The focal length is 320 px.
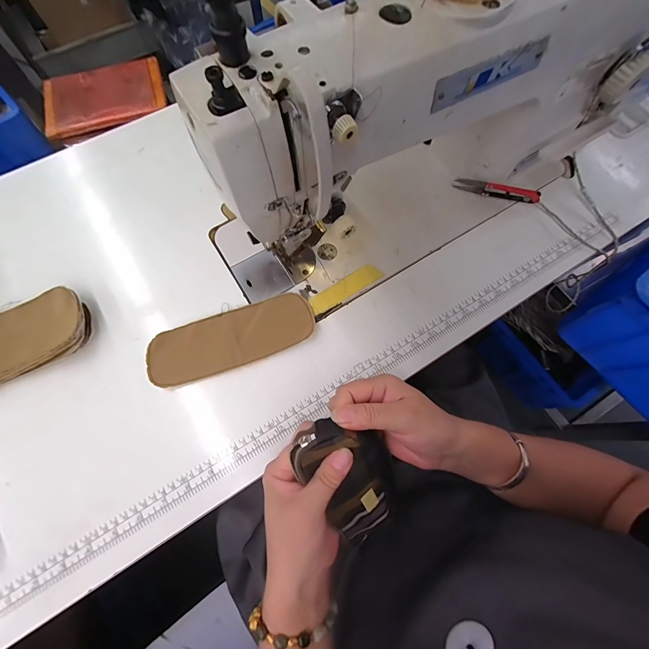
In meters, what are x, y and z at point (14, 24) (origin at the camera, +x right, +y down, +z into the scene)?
(-1.582, -1.529, 1.626)

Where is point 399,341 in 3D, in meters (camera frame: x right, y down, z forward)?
(0.087, 0.020, 0.371)

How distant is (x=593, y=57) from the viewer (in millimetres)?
297

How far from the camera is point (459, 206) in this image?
436 millimetres

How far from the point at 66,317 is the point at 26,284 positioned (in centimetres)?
9.3

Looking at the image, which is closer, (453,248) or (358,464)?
(358,464)

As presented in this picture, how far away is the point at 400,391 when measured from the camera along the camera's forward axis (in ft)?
0.931

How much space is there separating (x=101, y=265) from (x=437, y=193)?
45.1 centimetres

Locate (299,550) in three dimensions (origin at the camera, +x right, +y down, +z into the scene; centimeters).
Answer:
(-1.9, 17.2, 24.4)

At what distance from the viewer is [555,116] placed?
356mm

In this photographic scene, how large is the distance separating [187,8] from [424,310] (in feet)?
5.319

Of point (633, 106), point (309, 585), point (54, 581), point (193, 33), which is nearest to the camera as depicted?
point (309, 585)

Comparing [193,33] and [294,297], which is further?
[193,33]

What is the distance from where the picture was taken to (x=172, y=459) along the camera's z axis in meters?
0.328

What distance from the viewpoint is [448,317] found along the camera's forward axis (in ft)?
1.246

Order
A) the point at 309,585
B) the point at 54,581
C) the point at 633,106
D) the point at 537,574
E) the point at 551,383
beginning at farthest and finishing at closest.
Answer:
the point at 551,383 → the point at 633,106 → the point at 54,581 → the point at 309,585 → the point at 537,574

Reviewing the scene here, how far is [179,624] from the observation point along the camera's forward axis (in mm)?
570

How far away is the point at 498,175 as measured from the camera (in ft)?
1.350

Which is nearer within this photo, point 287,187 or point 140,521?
point 287,187

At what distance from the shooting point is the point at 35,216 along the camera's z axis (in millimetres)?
431

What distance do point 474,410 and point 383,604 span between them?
0.943ft

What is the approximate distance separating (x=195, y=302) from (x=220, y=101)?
0.250 meters

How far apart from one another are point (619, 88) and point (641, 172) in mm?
287
